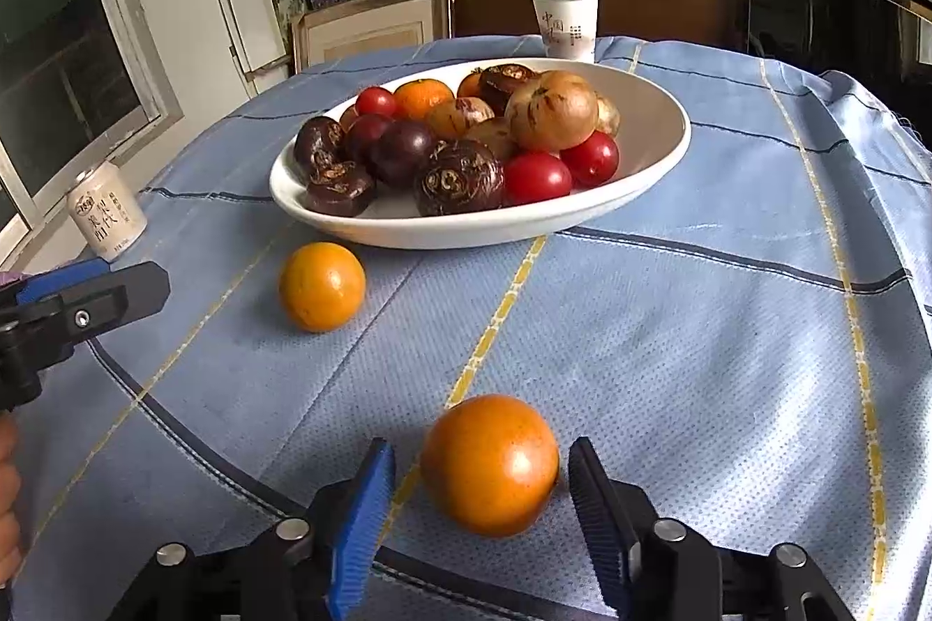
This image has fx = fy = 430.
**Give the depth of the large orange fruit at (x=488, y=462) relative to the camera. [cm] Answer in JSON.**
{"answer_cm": 9.9}

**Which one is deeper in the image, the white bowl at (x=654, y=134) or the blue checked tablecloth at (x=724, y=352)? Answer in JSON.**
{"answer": "white bowl"}

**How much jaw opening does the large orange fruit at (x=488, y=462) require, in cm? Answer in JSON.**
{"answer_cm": 3.5}

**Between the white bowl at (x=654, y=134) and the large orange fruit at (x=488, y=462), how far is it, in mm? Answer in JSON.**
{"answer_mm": 220}

